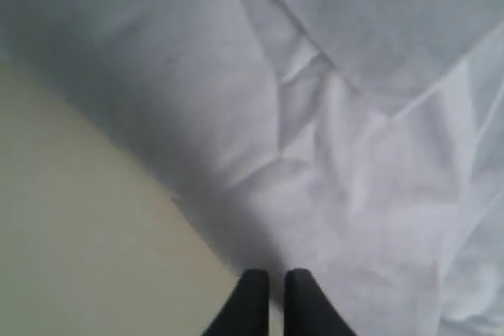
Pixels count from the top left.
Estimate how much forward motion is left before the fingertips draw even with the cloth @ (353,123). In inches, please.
1.8 in
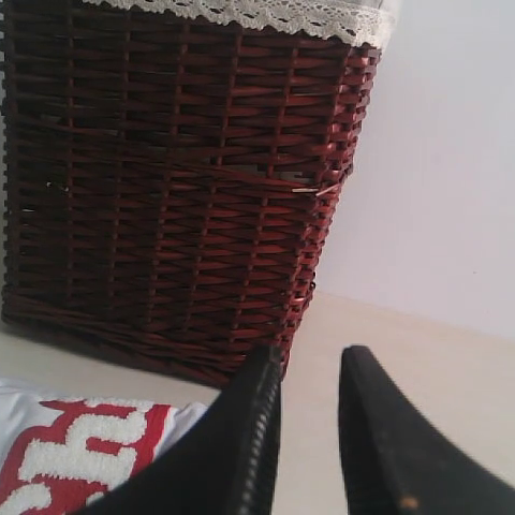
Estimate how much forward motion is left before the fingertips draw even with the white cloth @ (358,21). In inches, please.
11.1 in
